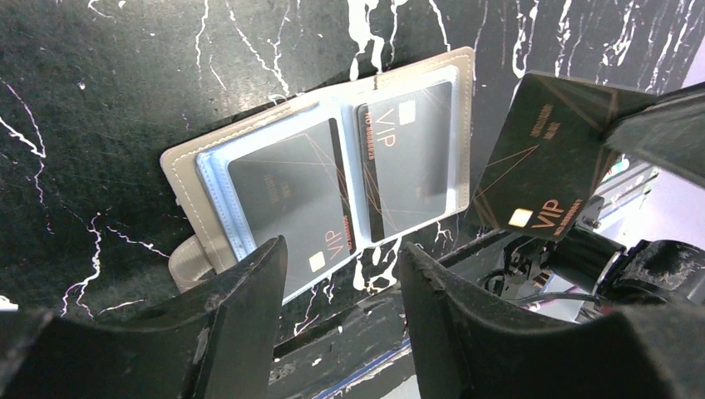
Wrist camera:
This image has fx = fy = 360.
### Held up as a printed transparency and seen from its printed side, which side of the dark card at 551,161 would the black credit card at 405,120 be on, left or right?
left

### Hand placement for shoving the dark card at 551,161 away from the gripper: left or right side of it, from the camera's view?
left

